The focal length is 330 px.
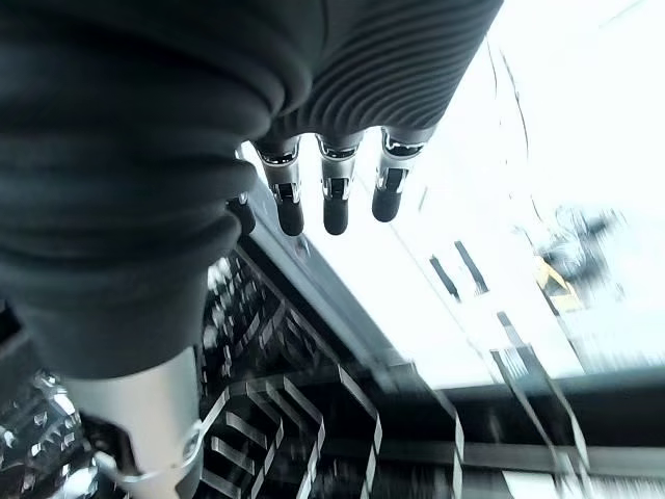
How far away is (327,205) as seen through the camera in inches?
7.28

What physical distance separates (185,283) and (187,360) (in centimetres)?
2.2

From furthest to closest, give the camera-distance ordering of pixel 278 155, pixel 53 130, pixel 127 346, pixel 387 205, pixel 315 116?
pixel 387 205 → pixel 278 155 → pixel 315 116 → pixel 127 346 → pixel 53 130

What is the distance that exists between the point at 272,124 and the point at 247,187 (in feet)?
0.085

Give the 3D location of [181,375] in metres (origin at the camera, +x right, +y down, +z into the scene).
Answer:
(-0.030, 0.024, 0.074)

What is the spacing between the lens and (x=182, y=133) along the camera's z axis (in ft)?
0.159

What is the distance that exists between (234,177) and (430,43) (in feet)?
0.161

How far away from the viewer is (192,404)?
85 millimetres

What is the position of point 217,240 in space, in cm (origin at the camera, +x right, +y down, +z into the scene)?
(-2.0, -0.5, 6.5)

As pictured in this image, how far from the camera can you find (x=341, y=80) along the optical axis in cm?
7.4

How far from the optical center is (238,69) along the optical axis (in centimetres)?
5.0

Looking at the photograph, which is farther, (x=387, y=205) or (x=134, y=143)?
(x=387, y=205)

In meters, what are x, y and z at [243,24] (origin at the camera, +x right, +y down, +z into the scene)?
(-0.010, -0.034, 0.046)

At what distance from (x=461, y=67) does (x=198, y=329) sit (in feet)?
0.287

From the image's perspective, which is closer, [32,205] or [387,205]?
[32,205]

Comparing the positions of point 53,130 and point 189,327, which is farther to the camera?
point 189,327

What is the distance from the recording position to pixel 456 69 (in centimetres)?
7.9

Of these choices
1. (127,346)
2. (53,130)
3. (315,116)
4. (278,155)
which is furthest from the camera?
(278,155)

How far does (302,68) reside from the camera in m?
0.061

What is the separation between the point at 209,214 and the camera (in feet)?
0.202

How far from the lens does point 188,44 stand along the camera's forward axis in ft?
0.140

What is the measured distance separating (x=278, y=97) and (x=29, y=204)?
0.143ft

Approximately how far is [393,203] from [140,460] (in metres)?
0.147
